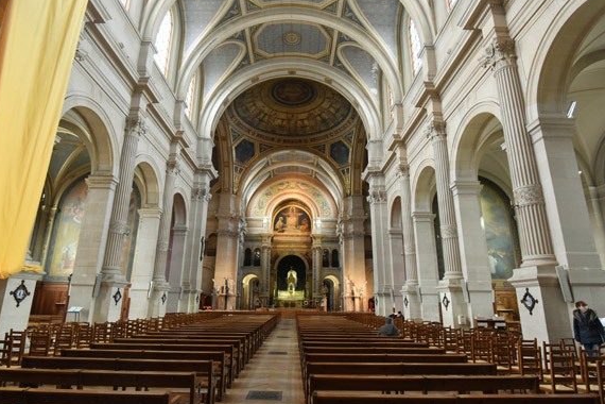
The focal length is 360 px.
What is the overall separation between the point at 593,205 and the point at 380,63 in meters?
10.2

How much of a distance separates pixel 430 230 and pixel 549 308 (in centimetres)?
659

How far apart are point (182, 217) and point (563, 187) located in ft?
48.9

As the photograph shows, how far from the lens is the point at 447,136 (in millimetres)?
10708

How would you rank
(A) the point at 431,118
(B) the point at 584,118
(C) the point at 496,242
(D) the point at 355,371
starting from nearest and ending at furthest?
(D) the point at 355,371
(A) the point at 431,118
(B) the point at 584,118
(C) the point at 496,242

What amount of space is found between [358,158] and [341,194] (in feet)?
11.2

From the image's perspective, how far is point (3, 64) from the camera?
3.91 metres

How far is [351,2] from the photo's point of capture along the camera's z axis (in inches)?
594

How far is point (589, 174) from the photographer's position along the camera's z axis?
14.3 m

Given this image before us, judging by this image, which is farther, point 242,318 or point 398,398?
point 242,318

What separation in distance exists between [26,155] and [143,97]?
8.18m

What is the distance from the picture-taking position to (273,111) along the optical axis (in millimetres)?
25966

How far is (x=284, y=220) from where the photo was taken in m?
34.9

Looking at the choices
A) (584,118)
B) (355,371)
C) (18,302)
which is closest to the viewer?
(355,371)

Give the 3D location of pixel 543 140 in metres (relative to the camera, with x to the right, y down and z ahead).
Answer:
(4.33, -1.09, 6.52)

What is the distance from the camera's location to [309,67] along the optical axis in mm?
19987

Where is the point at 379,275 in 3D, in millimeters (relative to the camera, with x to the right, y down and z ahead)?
(3646, 3508, 17112)

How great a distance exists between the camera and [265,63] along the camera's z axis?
19662 mm

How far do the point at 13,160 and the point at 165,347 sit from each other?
279cm

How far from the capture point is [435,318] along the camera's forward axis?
11546mm

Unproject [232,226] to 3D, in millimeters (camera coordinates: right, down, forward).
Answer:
(-5229, 1888, 27003)

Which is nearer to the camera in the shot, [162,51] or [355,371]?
[355,371]

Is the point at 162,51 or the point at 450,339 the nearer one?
the point at 450,339
